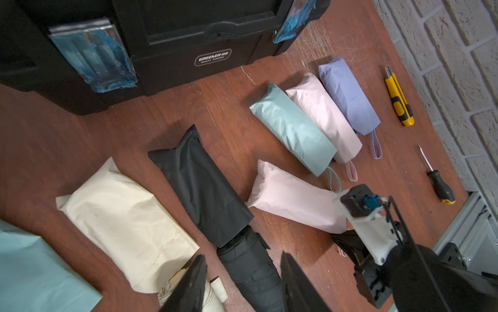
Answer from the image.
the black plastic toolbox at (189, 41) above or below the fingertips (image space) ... above
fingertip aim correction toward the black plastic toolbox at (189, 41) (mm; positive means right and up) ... (-65, +112)
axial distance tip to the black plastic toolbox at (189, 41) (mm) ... 175
